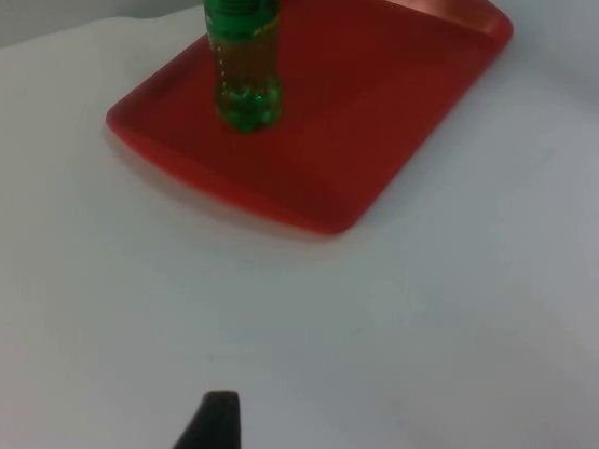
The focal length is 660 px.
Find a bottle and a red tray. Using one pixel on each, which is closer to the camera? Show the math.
Bottle: pixel (243, 10), depth ~ 49.9 cm
Red tray: pixel (379, 57), depth ~ 66.1 cm
Depths: 49.9 < 66.1
Answer: bottle
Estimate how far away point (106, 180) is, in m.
0.567
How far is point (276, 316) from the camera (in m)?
0.472
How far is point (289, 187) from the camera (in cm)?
54.8
